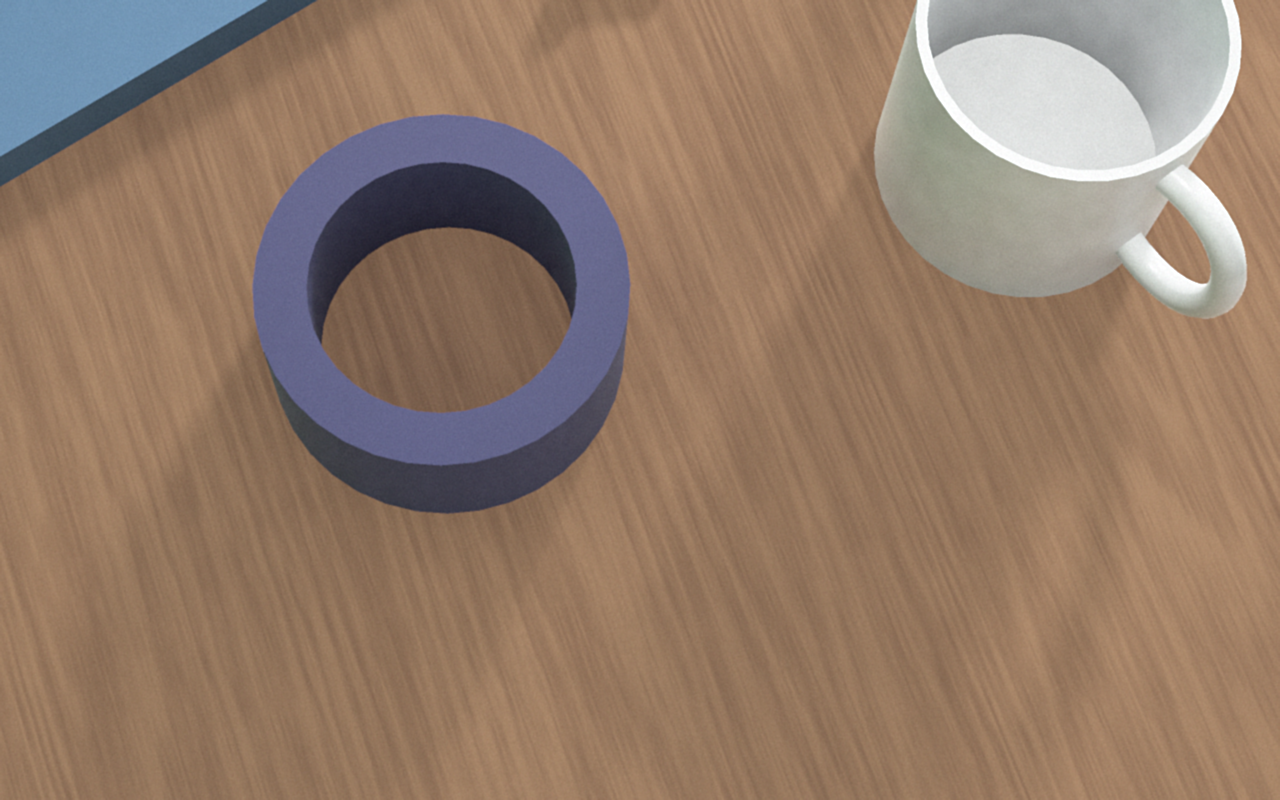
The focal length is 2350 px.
Query: how far away is the mug at pixel column 1066, row 116 from the camera in this shot
A rough figure will do.
Result: 74 cm
Query: Based on this photo, what's the distance between the mug at pixel column 1066, row 116 and the surface at column 410, row 78? A rough figure will do.
Result: 21 cm
Query: How far into the scene is the surface at column 1034, row 187, counting from the camera? A rough figure will do.
Result: 65 cm
Query: Say how far the surface at column 756, row 639 is from the surface at column 614, row 237. A rough figure will do.
Result: 12 cm
Query: What distance separates the surface at column 410, row 78 from the camera? A rough figure will do.
Result: 74 cm
Query: Is the separation between the surface at column 756, row 639 and the camera under 30 cm?
Result: no
